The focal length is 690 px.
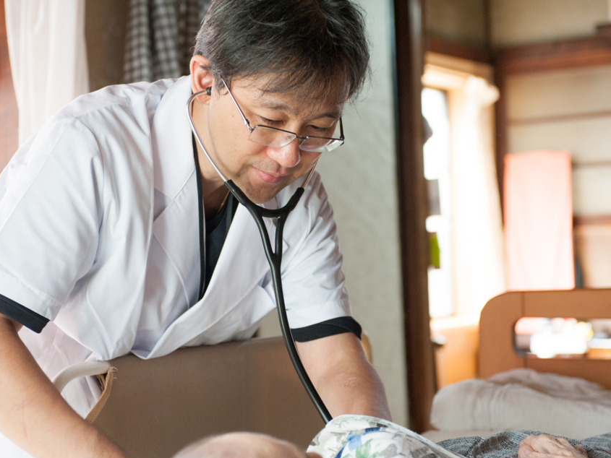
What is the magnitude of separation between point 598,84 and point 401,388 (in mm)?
1933

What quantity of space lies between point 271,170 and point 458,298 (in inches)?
115

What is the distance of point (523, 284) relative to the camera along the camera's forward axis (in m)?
3.65

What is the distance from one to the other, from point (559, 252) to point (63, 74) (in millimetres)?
2735

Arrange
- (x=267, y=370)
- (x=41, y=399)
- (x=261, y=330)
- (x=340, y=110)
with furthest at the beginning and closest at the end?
(x=261, y=330) → (x=267, y=370) → (x=340, y=110) → (x=41, y=399)

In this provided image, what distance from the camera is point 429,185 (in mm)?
3113

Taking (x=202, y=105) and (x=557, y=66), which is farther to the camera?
(x=557, y=66)

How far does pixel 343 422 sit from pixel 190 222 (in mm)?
395

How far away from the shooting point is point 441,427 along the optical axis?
1.64 metres

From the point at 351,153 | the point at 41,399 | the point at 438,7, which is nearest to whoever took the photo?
the point at 41,399

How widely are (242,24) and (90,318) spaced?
1.49 feet

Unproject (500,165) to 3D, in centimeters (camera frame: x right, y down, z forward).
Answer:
(105, -34, 372)

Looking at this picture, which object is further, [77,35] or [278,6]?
[77,35]

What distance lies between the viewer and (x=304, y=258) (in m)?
1.16

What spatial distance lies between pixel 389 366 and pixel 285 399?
1.69 metres

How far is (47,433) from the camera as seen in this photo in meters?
0.76

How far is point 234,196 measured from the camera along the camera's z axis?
1.08 metres

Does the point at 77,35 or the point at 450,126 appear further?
the point at 450,126

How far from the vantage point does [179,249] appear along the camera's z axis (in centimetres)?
104

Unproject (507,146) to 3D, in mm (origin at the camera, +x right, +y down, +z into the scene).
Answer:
(1086, -446, 3726)

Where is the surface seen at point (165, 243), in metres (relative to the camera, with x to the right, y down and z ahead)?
(-0.21, 0.02, 1.03)

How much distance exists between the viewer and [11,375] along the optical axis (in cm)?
77

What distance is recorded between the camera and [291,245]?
1.15m
